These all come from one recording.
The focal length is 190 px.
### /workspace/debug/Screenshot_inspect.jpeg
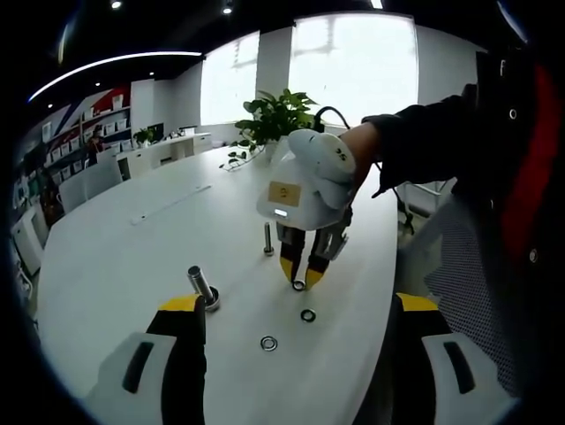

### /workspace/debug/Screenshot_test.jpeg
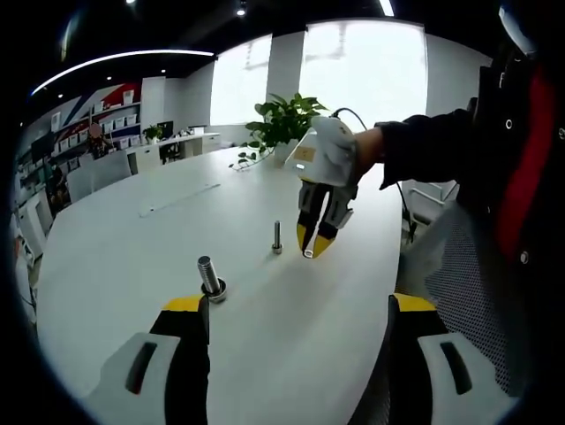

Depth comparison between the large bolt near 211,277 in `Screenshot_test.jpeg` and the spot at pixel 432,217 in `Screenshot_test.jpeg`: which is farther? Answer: The spot at pixel 432,217 in `Screenshot_test.jpeg`
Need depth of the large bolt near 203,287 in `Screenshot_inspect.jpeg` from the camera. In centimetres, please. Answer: 19.2 cm
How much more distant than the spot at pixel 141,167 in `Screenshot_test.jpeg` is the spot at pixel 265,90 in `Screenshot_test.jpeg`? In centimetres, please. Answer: 71.5 cm
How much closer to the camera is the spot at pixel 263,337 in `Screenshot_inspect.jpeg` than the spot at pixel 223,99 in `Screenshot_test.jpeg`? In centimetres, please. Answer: 289.8 cm
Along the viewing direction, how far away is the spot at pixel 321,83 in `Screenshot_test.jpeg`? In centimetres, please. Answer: 206.7 cm
